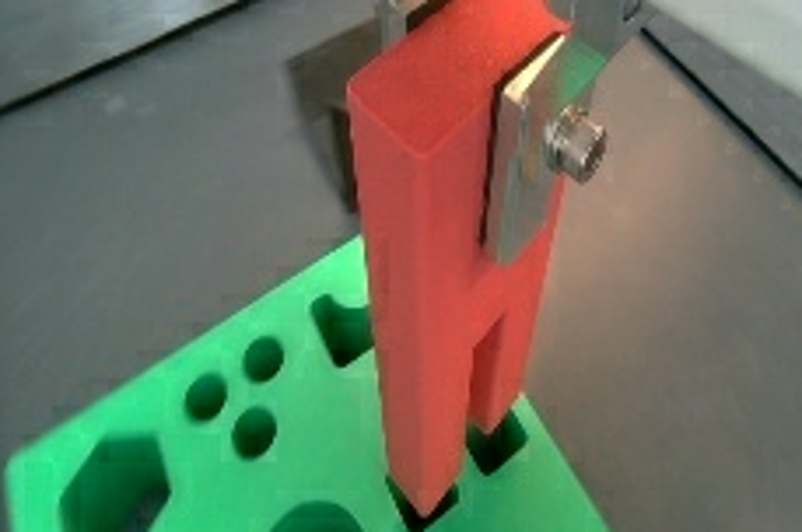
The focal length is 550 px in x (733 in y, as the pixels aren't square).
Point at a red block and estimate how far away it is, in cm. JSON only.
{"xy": [453, 327], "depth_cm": 15.4}
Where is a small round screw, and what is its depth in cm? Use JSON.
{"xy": [576, 145], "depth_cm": 11.5}
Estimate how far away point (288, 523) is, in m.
0.256
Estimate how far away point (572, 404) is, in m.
0.325
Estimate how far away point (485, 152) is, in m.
0.120
